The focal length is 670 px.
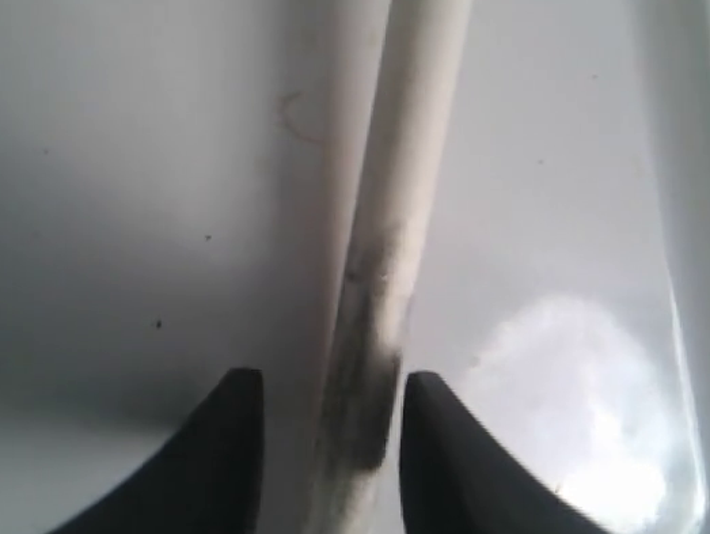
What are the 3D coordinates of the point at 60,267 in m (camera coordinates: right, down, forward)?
(-0.058, 0.000, 0.131)

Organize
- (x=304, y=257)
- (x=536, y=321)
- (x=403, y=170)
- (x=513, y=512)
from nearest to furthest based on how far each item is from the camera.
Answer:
(x=513, y=512) < (x=403, y=170) < (x=304, y=257) < (x=536, y=321)

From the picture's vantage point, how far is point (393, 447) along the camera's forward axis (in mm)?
150

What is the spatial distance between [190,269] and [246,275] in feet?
0.039

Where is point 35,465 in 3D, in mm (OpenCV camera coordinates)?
(-64, 40, 135)

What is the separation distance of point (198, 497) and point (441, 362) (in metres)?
0.093

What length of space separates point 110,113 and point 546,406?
126 millimetres

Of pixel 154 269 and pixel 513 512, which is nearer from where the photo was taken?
pixel 513 512

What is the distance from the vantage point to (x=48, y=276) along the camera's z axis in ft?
0.428

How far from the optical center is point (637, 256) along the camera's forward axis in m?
0.180

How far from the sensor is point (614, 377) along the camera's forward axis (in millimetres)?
182

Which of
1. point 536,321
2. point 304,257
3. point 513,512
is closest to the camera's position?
point 513,512

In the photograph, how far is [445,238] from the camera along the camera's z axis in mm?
160

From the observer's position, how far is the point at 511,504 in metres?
0.078

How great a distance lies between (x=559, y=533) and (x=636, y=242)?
124mm

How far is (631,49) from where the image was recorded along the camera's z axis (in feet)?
0.552

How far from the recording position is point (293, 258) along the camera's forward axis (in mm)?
148

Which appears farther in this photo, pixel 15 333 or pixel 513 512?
pixel 15 333

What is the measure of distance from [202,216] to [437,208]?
5.5cm

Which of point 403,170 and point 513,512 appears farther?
point 403,170

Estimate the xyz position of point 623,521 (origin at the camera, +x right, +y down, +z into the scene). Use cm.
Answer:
(7.3, 6.9, 18.9)

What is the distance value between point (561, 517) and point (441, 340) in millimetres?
88

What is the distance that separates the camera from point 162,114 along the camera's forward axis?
0.133 m
